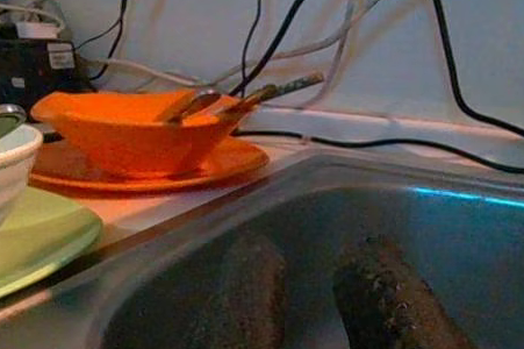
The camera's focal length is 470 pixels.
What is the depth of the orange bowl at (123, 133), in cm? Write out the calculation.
True size ~ 12.9 cm
Endpoints: (62, 135), (231, 132)
Size in the image = sqrt((231 - 62)**2 + (135 - 132)**2) = 169 px
Depth = focal length * true size / size in the image = 470 * 12.9 / 169 = 35.9 cm
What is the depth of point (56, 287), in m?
0.225
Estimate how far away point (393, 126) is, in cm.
49.4
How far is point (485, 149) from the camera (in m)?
0.450
